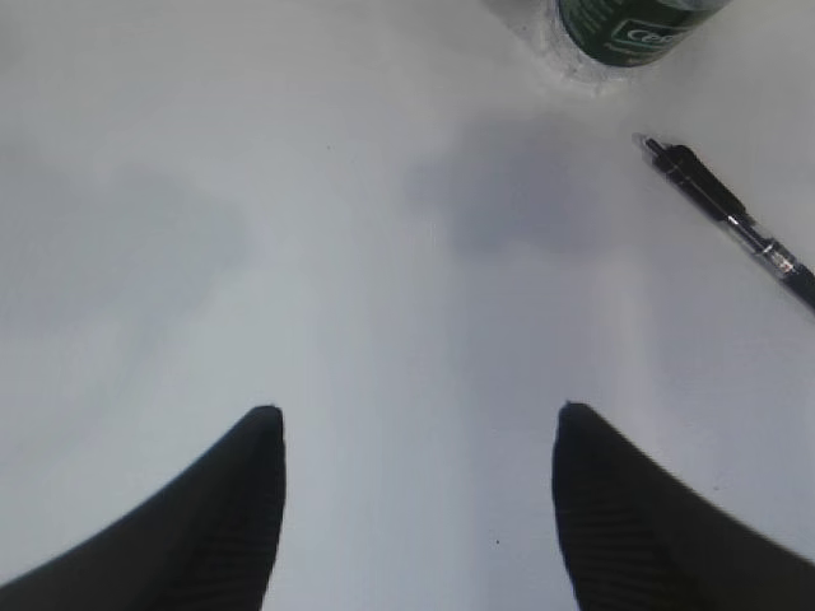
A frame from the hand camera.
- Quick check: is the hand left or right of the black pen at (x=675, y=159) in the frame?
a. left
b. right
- a.
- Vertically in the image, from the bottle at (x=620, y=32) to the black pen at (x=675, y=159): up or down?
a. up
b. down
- b.
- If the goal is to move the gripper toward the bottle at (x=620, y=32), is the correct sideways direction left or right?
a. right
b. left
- a.
